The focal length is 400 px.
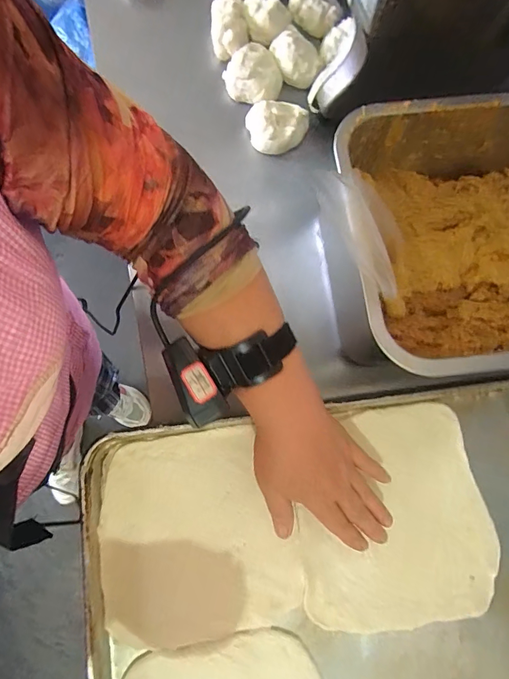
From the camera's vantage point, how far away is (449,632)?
419mm

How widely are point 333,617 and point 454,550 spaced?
0.438ft

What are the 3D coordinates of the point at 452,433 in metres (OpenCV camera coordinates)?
(0.199, 0.095, 0.452)

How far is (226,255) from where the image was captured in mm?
292

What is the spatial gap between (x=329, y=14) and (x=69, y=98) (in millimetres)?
539

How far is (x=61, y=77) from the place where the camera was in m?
0.188

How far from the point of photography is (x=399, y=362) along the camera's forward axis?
36.2 cm

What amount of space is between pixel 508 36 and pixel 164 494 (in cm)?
62.7

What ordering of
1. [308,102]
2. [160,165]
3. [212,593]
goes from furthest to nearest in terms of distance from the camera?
[308,102]
[212,593]
[160,165]

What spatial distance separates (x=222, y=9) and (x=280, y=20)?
8.2 centimetres

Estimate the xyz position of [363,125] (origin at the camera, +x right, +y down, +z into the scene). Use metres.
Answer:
(0.105, -0.215, 0.405)

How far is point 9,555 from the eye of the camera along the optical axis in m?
1.120

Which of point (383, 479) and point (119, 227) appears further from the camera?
point (383, 479)

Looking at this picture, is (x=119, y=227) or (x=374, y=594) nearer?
(x=119, y=227)

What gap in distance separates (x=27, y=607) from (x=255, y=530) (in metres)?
1.103

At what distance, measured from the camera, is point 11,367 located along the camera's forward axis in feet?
0.720

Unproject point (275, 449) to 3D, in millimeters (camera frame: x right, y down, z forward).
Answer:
(13, 85, 327)

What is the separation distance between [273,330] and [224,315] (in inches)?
1.74

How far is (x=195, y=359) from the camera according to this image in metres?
0.316

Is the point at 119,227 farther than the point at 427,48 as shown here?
No

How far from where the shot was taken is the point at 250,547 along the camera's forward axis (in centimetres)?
40.3

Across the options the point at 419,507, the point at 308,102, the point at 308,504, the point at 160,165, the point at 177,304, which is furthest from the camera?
the point at 308,102

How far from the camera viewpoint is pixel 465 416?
0.458 metres
